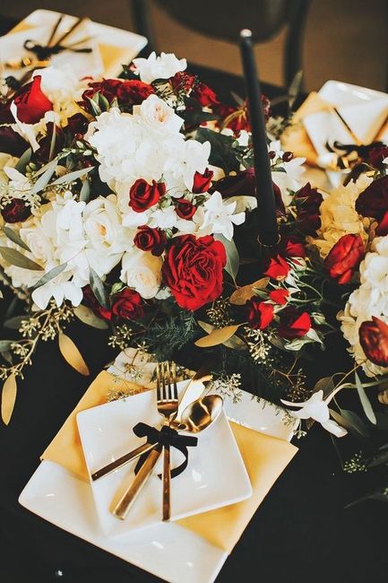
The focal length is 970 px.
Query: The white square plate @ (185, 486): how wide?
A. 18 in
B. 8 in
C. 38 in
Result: B
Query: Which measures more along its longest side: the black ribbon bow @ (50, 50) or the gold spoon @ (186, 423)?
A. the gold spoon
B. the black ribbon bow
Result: A
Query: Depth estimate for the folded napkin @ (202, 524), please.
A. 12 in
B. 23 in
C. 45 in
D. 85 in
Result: C
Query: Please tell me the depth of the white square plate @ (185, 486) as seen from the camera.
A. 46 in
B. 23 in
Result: A
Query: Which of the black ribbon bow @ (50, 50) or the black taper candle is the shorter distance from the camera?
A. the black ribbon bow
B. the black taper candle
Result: B
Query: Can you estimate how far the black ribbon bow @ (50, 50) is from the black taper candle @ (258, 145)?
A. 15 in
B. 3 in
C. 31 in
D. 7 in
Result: C
